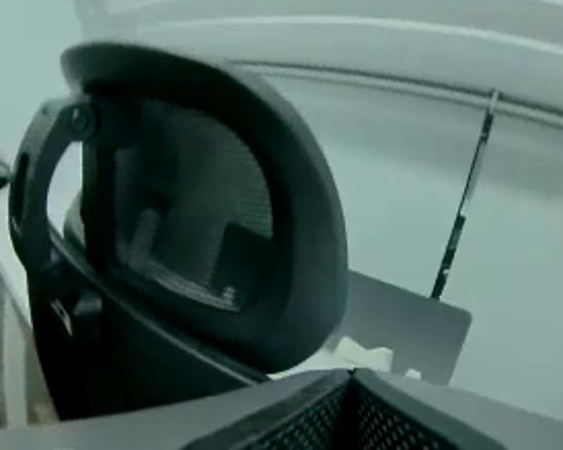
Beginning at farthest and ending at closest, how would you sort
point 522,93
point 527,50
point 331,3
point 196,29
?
point 196,29
point 331,3
point 522,93
point 527,50

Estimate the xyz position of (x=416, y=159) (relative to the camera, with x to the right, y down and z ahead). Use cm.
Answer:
(48.5, -24.6, 104.7)

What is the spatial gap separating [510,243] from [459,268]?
195mm

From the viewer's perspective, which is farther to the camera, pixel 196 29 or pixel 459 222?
pixel 196 29

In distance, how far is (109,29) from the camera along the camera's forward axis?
203.7 centimetres

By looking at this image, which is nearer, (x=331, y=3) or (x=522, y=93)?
(x=522, y=93)

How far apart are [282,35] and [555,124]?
117.3 centimetres

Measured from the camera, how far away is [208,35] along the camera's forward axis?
153.0cm

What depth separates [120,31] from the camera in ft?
6.89

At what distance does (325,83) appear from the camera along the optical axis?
1.29 metres

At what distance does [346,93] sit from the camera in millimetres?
1234

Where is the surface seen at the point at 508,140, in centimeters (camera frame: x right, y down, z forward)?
(78.1, -30.7, 87.8)

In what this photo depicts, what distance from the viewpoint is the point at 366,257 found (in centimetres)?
109.2

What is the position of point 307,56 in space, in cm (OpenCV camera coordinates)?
(9.0, -75.5, 129.9)

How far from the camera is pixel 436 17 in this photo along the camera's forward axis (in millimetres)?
891

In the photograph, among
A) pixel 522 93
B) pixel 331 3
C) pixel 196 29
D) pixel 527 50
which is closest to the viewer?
pixel 527 50

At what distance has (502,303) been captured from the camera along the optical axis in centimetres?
82.5

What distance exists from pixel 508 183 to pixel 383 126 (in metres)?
0.52

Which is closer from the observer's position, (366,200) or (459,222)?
(459,222)

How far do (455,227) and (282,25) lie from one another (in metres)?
1.09

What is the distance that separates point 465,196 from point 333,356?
68.9 cm

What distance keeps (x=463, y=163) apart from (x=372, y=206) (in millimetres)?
368

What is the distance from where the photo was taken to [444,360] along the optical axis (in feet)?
2.15
